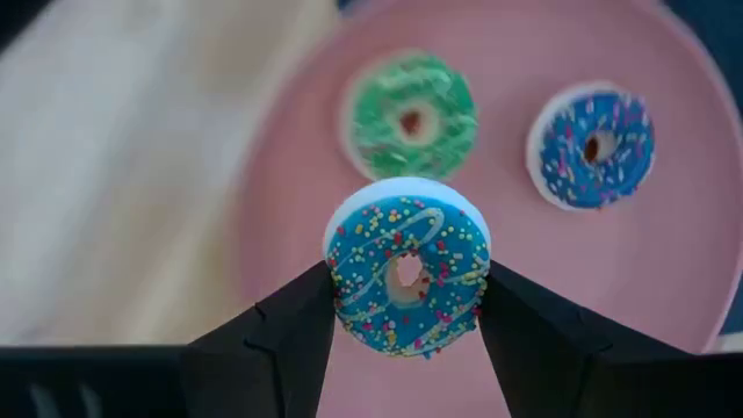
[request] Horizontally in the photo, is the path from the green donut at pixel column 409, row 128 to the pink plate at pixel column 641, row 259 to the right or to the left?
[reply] right
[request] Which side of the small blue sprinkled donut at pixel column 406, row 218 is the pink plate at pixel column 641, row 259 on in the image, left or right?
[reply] right
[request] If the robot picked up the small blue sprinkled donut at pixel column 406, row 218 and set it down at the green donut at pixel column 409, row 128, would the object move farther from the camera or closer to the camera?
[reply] farther
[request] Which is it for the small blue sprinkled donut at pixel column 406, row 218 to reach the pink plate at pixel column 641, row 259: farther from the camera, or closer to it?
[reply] farther
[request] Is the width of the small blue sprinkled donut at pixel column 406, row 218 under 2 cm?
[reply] no
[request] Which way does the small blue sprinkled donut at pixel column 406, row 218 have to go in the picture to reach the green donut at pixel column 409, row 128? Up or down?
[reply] up
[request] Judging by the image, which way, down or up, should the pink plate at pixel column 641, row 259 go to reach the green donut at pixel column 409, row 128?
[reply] up
